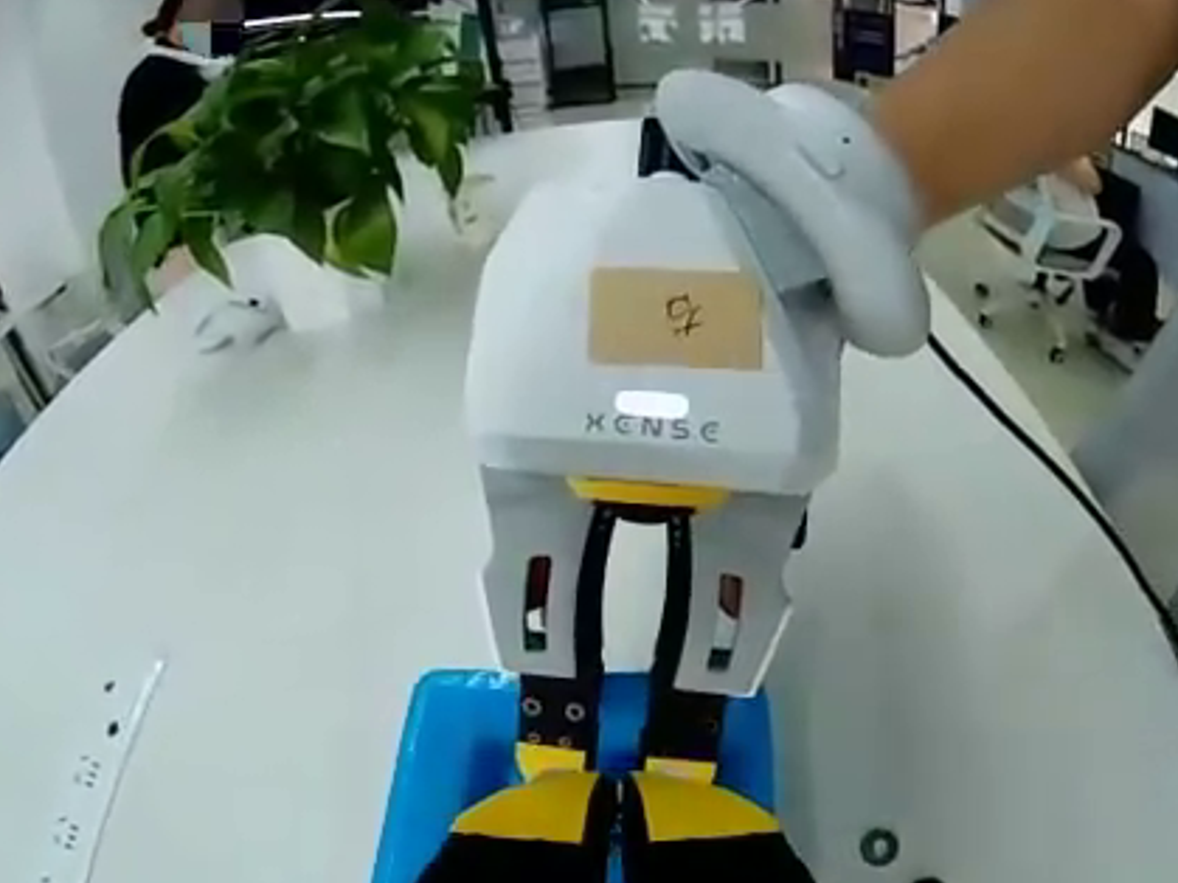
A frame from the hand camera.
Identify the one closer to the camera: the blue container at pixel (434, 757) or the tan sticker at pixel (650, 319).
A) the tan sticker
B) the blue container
A
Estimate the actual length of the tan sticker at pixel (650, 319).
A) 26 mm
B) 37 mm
A
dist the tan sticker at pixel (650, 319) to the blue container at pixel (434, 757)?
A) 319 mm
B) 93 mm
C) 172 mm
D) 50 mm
C
